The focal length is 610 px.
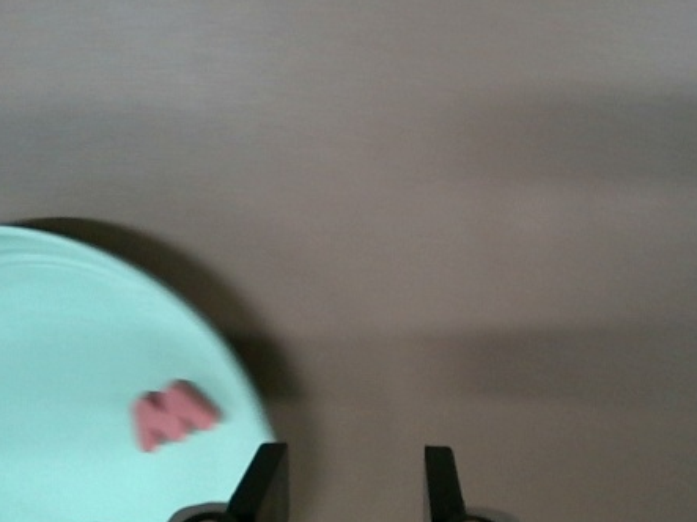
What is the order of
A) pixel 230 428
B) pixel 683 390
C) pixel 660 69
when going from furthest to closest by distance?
pixel 230 428, pixel 683 390, pixel 660 69

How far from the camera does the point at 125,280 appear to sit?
9.66 inches

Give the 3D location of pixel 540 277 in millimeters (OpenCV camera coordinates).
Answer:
(74, 6, 229)

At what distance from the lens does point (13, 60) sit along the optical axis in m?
0.237

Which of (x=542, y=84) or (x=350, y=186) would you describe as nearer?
(x=542, y=84)

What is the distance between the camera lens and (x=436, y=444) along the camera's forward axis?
0.254 metres

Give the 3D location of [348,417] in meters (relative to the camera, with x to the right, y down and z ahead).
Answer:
(0.000, 0.066, 0.257)

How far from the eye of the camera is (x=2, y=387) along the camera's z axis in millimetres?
275

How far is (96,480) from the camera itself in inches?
11.06

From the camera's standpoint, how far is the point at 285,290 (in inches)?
9.66

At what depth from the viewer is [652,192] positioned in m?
0.214

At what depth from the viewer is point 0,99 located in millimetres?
242

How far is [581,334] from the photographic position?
232 mm

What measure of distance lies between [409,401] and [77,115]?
0.172 meters

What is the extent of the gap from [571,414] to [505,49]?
0.475 ft

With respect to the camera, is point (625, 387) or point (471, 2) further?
point (625, 387)

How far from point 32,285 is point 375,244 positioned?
14.2 centimetres

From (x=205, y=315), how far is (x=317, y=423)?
6.5 cm

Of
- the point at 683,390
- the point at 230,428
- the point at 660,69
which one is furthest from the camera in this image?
the point at 230,428

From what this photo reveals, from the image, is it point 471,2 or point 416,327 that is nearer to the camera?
point 471,2

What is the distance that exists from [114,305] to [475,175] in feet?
0.503

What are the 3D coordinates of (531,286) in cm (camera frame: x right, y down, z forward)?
(7.0, 1.0, 23.0)

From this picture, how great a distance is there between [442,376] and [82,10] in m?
0.194
